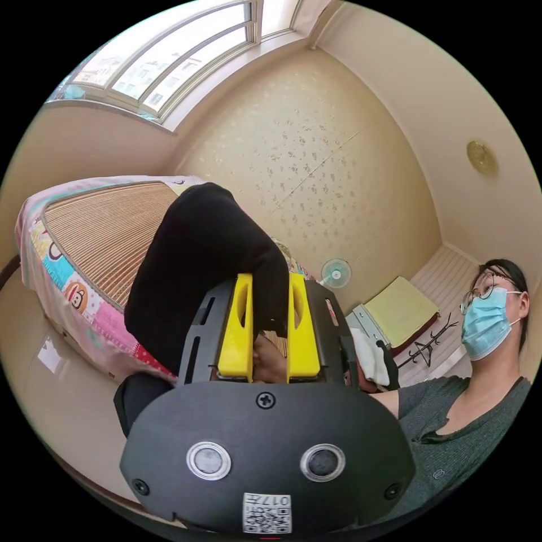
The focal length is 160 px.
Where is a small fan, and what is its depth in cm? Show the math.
Position in the image: (336, 274)
Endpoints: (322, 270), (351, 276)
Size in pixels = √((351 − 322)² + (276 − 270)²) = 30 px
Actual size ≈ 35.6 cm
Distance = focal length × actual size ÷ size in pixels = 160 × 35.6 ÷ 30 = 189.9 cm
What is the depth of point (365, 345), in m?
0.799
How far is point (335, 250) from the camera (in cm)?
199.0
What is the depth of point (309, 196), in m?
1.663
